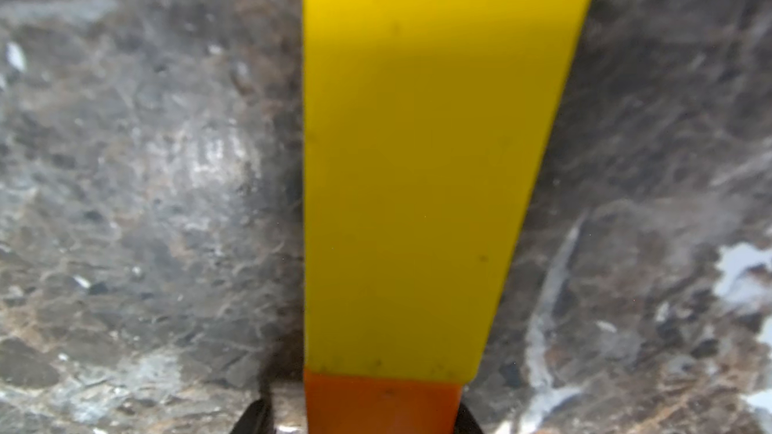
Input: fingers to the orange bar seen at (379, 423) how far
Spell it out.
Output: Two centimetres.
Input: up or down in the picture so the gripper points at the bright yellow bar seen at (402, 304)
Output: Up.
